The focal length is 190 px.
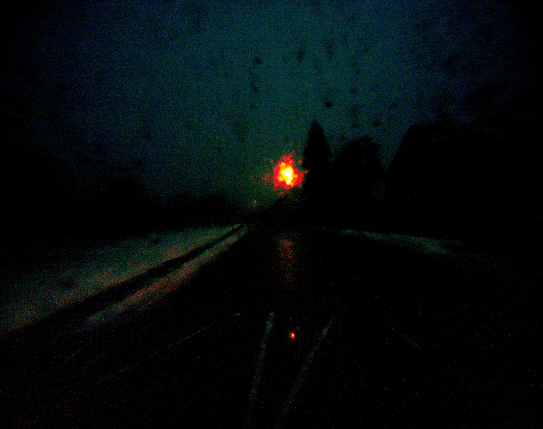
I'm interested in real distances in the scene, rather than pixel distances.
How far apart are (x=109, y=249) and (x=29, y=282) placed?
36.1 feet

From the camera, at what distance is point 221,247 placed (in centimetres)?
930

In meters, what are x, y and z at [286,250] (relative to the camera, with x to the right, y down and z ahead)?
(0.63, 1.56, 8.88)

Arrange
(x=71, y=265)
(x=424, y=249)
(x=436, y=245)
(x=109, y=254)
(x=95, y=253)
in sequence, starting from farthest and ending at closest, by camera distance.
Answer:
(x=95, y=253) → (x=109, y=254) → (x=71, y=265) → (x=436, y=245) → (x=424, y=249)

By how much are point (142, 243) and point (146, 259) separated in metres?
14.3

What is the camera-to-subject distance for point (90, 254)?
1337cm

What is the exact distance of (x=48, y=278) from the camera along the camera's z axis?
6.12 meters

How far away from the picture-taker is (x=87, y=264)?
354 inches

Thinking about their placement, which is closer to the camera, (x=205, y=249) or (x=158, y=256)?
(x=158, y=256)

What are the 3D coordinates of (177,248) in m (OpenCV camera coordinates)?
(-4.63, 1.53, 9.32)

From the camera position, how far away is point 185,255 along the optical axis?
7725 millimetres

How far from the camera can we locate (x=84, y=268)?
24.3ft

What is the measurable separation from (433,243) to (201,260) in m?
9.55

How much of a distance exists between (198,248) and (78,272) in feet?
13.7

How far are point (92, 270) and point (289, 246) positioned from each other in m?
7.70

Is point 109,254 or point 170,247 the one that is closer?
point 170,247

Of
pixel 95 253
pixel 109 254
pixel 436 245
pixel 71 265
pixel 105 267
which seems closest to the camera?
pixel 105 267

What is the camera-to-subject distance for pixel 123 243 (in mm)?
19778

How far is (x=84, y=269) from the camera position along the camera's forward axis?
6.79 m

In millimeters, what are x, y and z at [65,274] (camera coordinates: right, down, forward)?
(-7221, 2006, 6654)

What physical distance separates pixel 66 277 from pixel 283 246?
7.92 meters

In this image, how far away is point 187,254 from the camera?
7958 millimetres

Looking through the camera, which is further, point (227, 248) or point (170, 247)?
point (170, 247)
